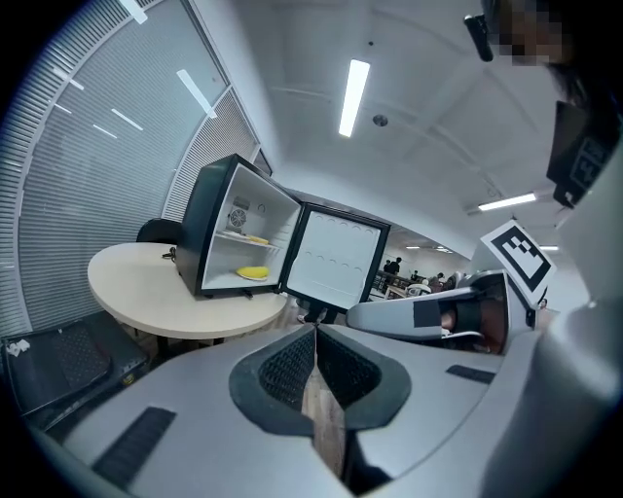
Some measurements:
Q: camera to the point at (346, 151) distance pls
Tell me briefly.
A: 2.73 m from the camera.
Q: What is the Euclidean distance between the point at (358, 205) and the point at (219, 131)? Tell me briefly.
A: I get 2.61 m.
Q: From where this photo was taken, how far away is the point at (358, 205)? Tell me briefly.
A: It's about 2.87 m away.
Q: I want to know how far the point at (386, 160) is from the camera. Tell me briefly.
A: The depth is 2.64 m.
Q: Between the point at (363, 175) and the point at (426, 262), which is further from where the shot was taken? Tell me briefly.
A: The point at (426, 262), by depth.
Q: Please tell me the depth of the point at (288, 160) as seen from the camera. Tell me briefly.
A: The camera is 2.92 m from the point at (288, 160).
